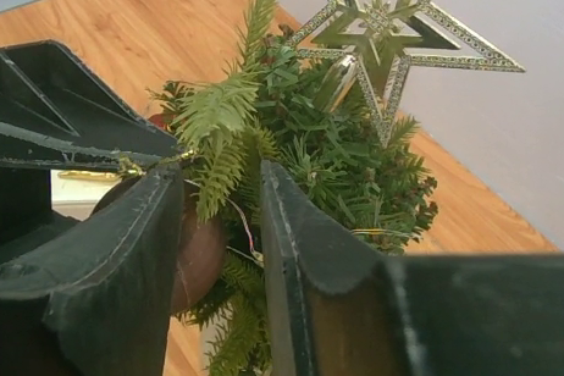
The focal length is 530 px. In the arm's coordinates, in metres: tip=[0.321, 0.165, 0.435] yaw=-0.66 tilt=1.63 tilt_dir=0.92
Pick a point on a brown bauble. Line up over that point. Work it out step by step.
Brown bauble: pixel (198, 276)
Where the gripper would land: (215, 218)
Offset right in the picture: about -0.004 m
Offset up in the picture: about -0.009 m
Picture right, in the arm's axes = (cos(yaw), sin(yaw)) = (cos(-0.66), sin(-0.66)) = (0.790, -0.613)
Picture up, in the arm's axes = (-sin(yaw), cos(yaw)) = (0.613, 0.790)
Move = offset right * picture right + offset up * picture up = -0.004 * (0.790, -0.613) + (-0.009) * (0.613, 0.790) = (-0.009, -0.005) m
New position = tip + move = (0.321, 0.165) + (-0.009, -0.005) = (0.312, 0.160) m
Distance to move = sqrt((-0.009)^2 + (-0.005)^2) = 0.010 m
Lined up already (within 0.02 m)? 0.010 < 0.02, so yes
